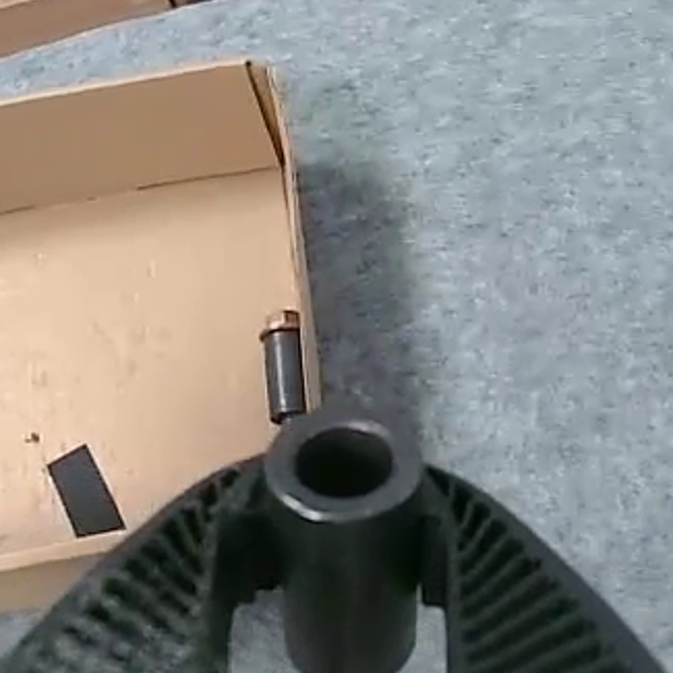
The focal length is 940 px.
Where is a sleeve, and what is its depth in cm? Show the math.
Location: (348, 593)
Edges: (281, 547), (426, 541)
Size in the image = √((426 − 281)² + (547 − 541)²) = 145 px
Physical size ≈ 1.9 cm
Depth = focal length × physical size / size in the image = 940 × 1.9 / 145 = 12.3 cm
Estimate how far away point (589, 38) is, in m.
0.428
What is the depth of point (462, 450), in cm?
35.4
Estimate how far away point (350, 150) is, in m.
0.419
